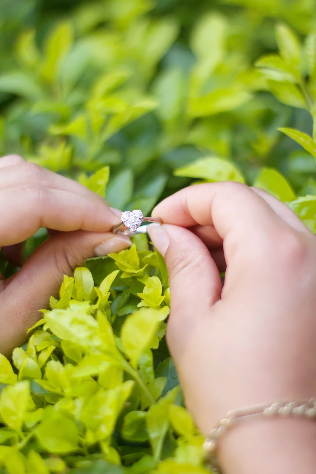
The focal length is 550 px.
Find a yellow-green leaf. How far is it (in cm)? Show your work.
Pixel: (211, 170)
Edges: (175, 169), (240, 172)
Span in pixels = √((240 - 175)² + (172 - 169)²) = 65 px
Real span ≈ 2.7 cm
Distance = focal length · real span / span in pixels = 550 · 2.7 / 65 = 22.8 cm
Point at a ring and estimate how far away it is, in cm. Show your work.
Pixel: (133, 223)
Edges: (112, 229), (160, 219)
Span in pixels = √((160 - 112)² + (229 - 219)²) = 49 px
Real span ≈ 2.0 cm
Distance = focal length · real span / span in pixels = 550 · 2.0 / 49 = 22.4 cm
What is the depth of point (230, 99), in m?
0.265
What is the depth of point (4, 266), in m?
0.235
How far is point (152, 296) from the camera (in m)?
0.188
